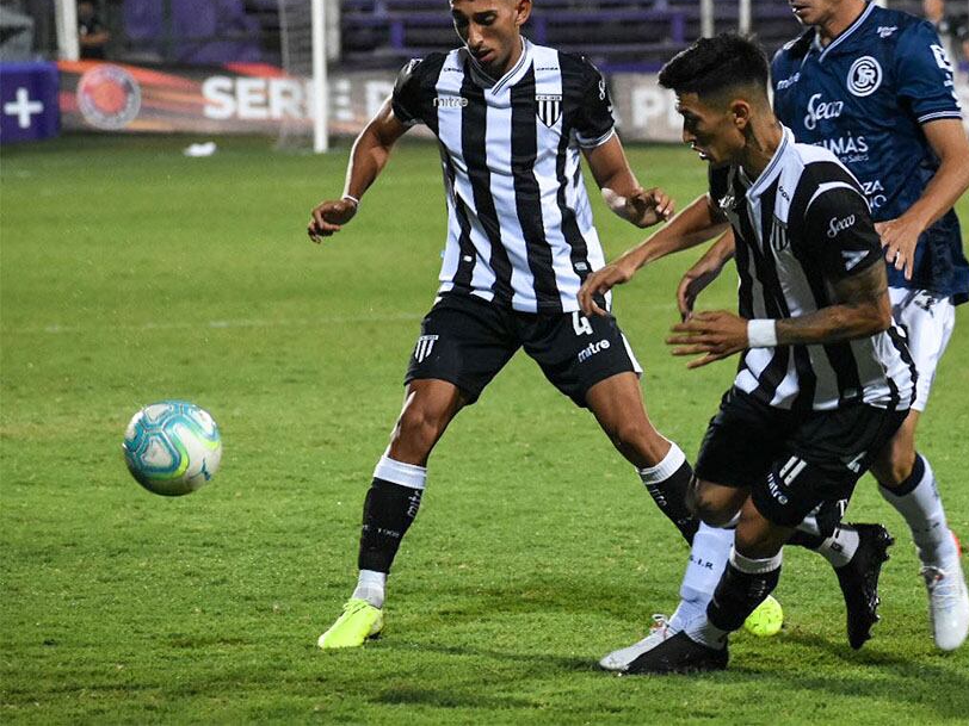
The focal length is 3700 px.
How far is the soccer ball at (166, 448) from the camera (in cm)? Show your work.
Endpoints: (122, 448), (223, 448)
True size ≈ 30.4 cm
Apparent size = 223 - 122 = 101 px
Distance = focal length * true size / apparent size = 3700 * 30.4 / 101 = 1113.7 cm
